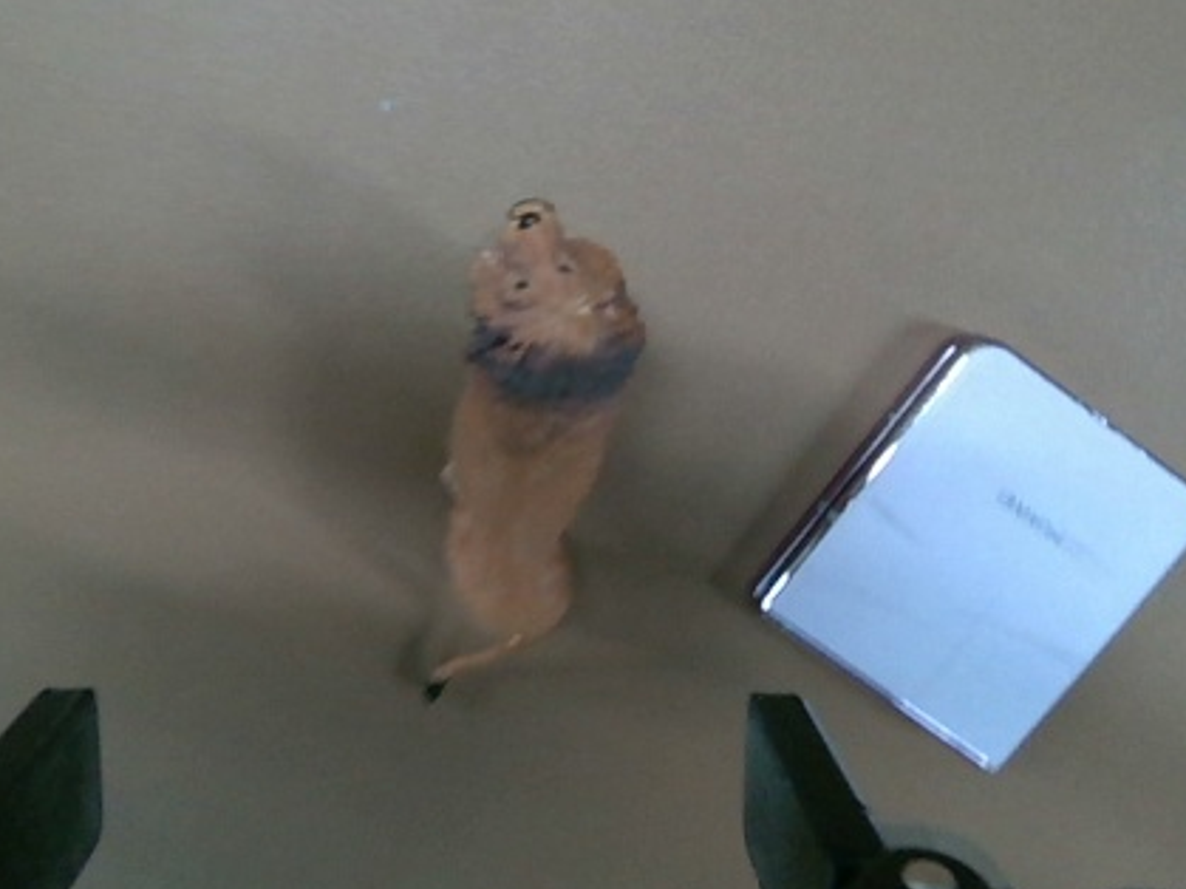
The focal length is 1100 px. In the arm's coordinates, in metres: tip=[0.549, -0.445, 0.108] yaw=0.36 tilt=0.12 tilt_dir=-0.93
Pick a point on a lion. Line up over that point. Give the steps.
Lion: pixel (530, 462)
Where the gripper would land: (439, 451)
Offset right in the image ≈ 0.022 m
Offset up in the image ≈ 0.012 m
Image right, in the arm's axes = (cos(yaw), sin(yaw)) = (cos(0.36), sin(0.36)) = (0.936, 0.352)
Image up, in the arm's axes = (-sin(yaw), cos(yaw)) = (-0.352, 0.936)
Move = offset right × image right + offset up × image up = 0.022 × (0.936, 0.352) + 0.012 × (-0.352, 0.936) = (0.016, 0.019) m
Target = tip + move = (0.549, -0.445) + (0.016, 0.019) = (0.565, -0.426) m
Distance to move = √(0.016² + 0.019²) = 0.025 m
Already lined up (within 0.02 m)? 0.025 ≥ 0.02, so no
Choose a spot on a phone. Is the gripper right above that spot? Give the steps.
Phone: pixel (983, 547)
Where the gripper would land: (439, 451)
Offset right in the image ≈ 0.139 m
Offset up in the image ≈ -0.027 m
Image right, in the arm's axes = (cos(yaw), sin(yaw)) = (cos(0.36), sin(0.36)) = (0.936, 0.352)
Image up, in the arm's axes = (-sin(yaw), cos(yaw)) = (-0.352, 0.936)
Move = offset right × image right + offset up × image up = 0.139 × (0.936, 0.352) + (-0.027) × (-0.352, 0.936) = (0.140, 0.024) m
Target = tip + move = (0.549, -0.445) + (0.140, 0.024) = (0.689, -0.421) m
Distance to move = √(0.140² + 0.024²) = 0.142 m
Lined up (within 0.02 m)? 0.142 ≥ 0.02, so no
